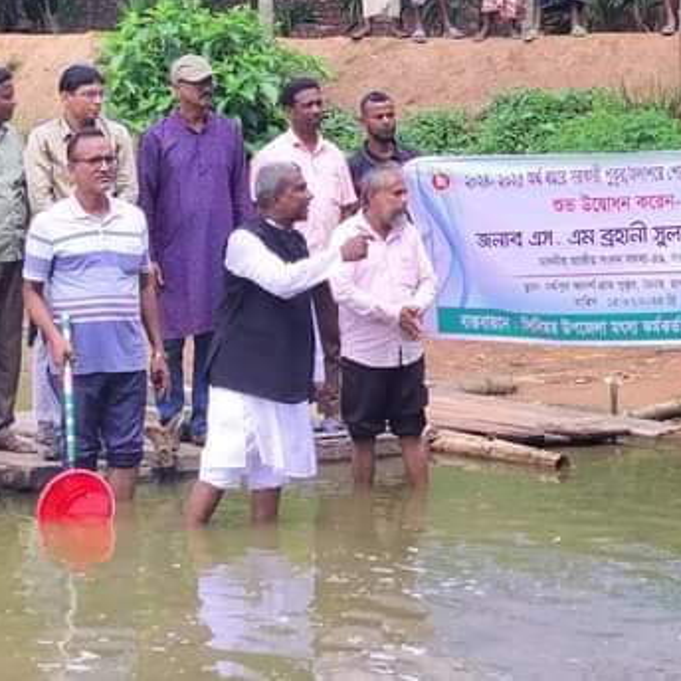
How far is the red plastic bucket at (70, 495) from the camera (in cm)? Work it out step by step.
Edges: (37, 501), (115, 501)
Real span ≈ 32.0 cm
Span in pixels = 115 - 37 = 78 px
Focal length ≈ 1980 px
Distance from the camera = focal length × real span / span in pixels = 1980 × 32.0 / 78 = 812.3 cm
